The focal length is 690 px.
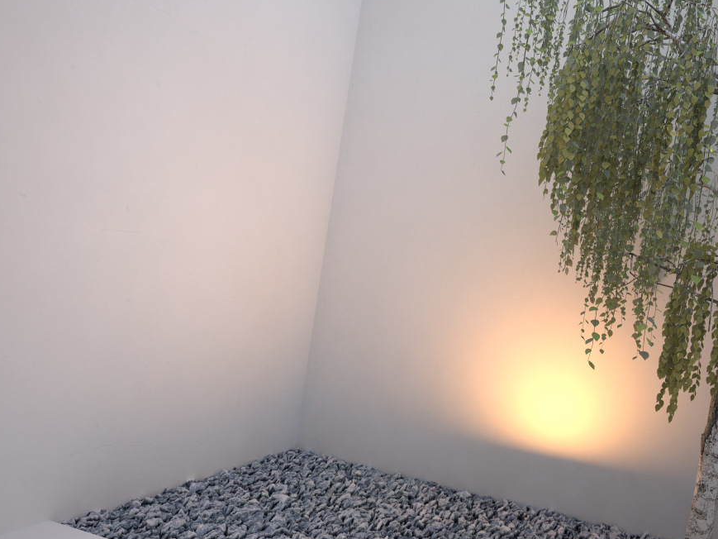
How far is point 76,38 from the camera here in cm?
285

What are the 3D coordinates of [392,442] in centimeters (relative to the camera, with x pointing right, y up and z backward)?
(20, -97, -396)

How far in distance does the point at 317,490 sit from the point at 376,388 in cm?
68

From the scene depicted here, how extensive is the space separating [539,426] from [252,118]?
210 centimetres

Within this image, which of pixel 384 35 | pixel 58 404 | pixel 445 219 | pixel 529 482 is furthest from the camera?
pixel 384 35

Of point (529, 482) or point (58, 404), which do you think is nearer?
point (58, 404)

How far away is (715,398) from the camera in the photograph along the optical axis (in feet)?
8.43

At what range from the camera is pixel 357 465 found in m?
4.01

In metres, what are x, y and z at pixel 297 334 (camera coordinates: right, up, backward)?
(-0.32, -0.37, -4.16)

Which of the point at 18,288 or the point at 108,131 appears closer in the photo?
the point at 18,288

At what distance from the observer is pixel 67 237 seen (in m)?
2.93

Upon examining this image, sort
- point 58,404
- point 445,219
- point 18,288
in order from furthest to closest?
point 445,219, point 58,404, point 18,288

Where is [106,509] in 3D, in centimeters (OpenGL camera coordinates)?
(-99, -101, -325)

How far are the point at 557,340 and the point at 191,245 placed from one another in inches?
70.2

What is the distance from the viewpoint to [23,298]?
2.83 metres

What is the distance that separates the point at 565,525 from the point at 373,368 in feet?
4.61

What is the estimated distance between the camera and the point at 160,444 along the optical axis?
3.44 metres

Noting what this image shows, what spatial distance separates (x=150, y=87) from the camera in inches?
123

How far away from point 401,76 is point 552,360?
181cm

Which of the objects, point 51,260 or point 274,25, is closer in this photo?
point 51,260

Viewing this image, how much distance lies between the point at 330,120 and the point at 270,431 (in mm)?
1746

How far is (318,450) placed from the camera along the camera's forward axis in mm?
4206

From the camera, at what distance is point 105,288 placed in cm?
309
